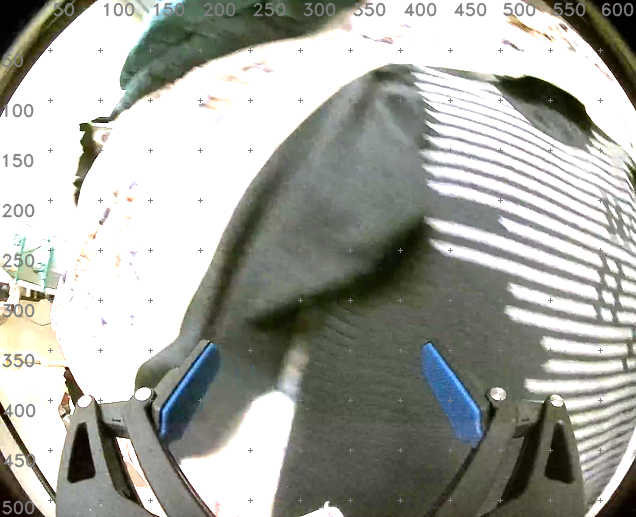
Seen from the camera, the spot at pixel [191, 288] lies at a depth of 23.4 centimeters.
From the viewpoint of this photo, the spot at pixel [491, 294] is 15.6 centimeters away.
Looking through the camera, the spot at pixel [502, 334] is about 14.5 centimeters away.
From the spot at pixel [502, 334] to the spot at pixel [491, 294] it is 3.4 centimeters.
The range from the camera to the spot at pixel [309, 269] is 19.4 centimeters.
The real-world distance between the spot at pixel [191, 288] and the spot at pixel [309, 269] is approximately 13.3 centimeters.
